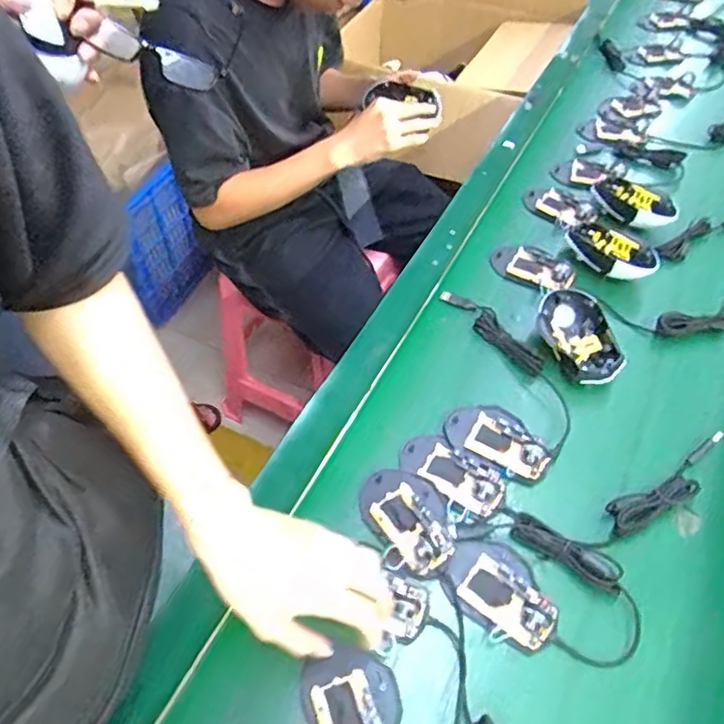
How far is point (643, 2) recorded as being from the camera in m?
1.272

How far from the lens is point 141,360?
40.3 cm

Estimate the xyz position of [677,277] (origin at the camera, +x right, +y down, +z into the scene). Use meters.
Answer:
(0.398, -0.107, 0.756)

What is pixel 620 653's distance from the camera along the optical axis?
0.499 metres

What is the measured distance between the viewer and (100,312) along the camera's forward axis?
1.261ft

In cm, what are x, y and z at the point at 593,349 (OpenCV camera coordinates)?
(26.2, -1.4, 67.9)

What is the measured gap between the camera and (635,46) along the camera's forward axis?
44.51 inches

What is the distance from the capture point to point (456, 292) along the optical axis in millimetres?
766

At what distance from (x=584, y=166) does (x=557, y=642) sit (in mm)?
682

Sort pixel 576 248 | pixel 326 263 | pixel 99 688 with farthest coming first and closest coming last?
pixel 326 263 > pixel 576 248 > pixel 99 688

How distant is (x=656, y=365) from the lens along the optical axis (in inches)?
27.42

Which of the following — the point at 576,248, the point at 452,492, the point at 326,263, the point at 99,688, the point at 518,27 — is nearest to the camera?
the point at 99,688

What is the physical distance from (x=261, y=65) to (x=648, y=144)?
2.001ft

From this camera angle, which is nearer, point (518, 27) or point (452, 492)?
point (452, 492)

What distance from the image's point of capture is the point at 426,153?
3.979 ft

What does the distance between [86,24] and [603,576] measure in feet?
2.154

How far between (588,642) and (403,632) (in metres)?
0.156

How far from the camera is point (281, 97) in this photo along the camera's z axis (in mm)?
972

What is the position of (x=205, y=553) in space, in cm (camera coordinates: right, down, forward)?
(-10.9, 13.4, 42.1)

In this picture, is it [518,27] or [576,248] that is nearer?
[576,248]

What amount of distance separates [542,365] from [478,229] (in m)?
0.255

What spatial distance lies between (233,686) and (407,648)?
14.7cm

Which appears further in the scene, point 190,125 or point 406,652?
point 190,125
